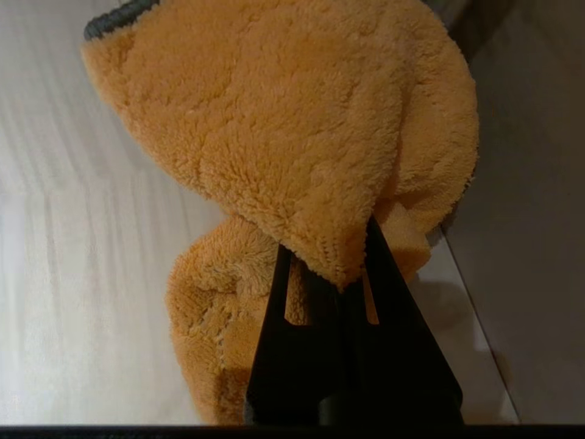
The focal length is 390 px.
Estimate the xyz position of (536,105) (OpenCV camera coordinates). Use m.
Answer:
(0.095, -0.044, 0.151)

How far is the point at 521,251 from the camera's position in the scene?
0.186 meters

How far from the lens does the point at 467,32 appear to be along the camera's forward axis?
0.170 m

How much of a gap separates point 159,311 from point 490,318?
19.4 centimetres

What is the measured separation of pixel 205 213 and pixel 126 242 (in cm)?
4.9

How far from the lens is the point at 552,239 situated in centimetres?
16.5

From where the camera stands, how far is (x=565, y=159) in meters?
0.147

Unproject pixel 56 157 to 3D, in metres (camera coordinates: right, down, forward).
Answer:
(-0.147, -0.039, 0.247)

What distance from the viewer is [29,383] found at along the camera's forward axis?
211mm

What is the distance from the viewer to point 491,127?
0.176 meters

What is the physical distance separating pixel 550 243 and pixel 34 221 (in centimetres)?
27.3

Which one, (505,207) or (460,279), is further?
(460,279)

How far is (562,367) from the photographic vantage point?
186 mm

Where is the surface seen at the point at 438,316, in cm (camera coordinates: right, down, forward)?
(9.2, 6.1, 24.6)

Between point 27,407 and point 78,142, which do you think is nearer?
point 27,407

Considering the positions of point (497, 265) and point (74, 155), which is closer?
point (497, 265)

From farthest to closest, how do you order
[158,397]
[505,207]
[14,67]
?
[14,67], [158,397], [505,207]

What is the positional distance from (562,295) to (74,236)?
0.847 ft

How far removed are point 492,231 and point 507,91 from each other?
7.3cm

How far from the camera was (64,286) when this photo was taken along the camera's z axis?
0.745ft

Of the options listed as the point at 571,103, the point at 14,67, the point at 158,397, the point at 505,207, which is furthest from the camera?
the point at 14,67

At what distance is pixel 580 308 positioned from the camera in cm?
16.4

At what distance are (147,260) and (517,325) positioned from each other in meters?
0.211
